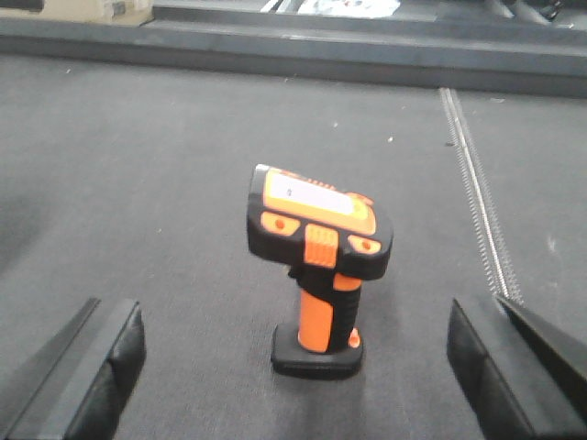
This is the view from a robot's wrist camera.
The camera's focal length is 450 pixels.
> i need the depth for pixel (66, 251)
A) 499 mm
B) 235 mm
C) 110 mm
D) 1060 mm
A)
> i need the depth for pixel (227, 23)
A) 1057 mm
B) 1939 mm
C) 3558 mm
A)
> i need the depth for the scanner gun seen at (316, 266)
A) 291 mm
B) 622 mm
A)
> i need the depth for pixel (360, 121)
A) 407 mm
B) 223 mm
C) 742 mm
C)
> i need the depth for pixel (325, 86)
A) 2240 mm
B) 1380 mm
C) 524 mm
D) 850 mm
D)
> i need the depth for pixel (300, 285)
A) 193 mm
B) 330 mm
B)
